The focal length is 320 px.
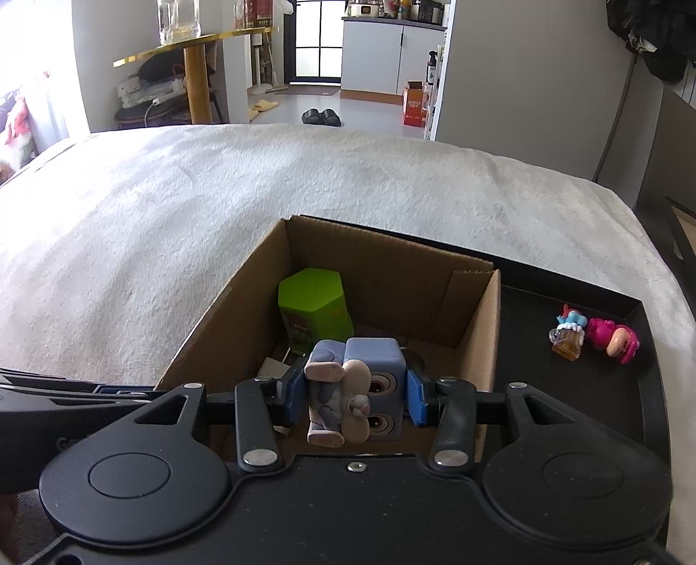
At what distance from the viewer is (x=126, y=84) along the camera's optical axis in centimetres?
103.1

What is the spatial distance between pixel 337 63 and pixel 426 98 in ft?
4.46

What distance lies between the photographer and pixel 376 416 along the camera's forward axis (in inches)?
4.78

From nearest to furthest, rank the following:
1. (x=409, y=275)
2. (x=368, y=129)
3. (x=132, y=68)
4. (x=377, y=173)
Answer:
(x=409, y=275) → (x=377, y=173) → (x=132, y=68) → (x=368, y=129)

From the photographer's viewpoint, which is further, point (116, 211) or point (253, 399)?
point (116, 211)

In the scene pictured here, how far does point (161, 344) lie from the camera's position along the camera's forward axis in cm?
25.0

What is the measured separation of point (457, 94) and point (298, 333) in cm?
146.4

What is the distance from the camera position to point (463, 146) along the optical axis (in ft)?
4.69

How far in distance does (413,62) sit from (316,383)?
2667mm

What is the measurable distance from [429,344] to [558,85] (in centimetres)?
153.4

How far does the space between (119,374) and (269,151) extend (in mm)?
473

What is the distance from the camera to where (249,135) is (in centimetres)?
61.7

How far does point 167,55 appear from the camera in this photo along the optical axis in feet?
3.54

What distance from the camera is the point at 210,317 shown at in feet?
0.53

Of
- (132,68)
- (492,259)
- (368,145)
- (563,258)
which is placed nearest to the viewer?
(492,259)

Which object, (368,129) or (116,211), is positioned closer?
(116,211)

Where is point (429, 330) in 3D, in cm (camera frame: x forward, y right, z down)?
(24.8, 5.7, 3.5)

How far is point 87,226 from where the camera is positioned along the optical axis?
1.242 ft

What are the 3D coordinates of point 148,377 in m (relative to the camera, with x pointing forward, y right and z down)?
(0.227, -0.179, 0.078)

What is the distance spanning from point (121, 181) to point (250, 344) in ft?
1.76

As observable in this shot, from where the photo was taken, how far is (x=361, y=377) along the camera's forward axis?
11.7 centimetres

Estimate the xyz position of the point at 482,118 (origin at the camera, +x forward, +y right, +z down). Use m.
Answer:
(1.302, 0.590, -0.794)

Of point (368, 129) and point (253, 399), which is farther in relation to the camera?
point (368, 129)
